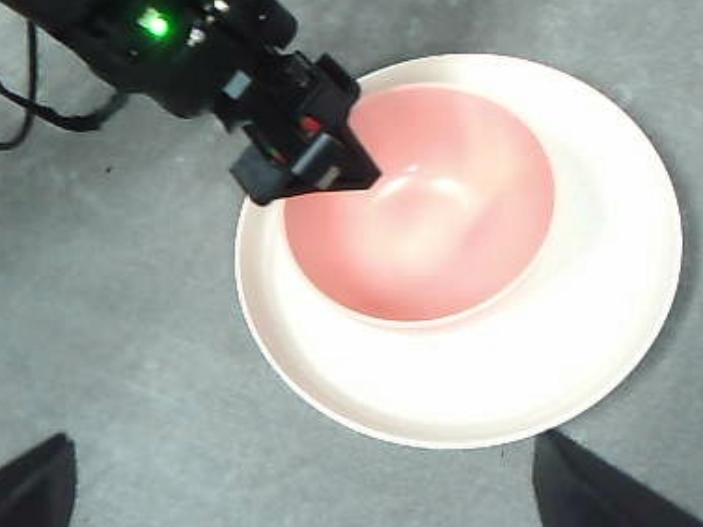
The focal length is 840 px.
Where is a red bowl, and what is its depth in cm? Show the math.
Location: (452, 222)
Edge pixels: (353, 309), (499, 106)
Size in pixels = sqrt((499 - 353)^2 + (309 - 106)^2) = 250 px
Real size ≈ 11.3 cm
Depth = focal length * real size / size in pixels = 840 * 11.3 / 250 = 38.0 cm
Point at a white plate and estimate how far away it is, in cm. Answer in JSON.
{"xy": [502, 373], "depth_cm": 37.5}
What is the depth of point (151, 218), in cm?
45.6
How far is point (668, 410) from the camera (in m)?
0.358
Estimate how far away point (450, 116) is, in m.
0.394
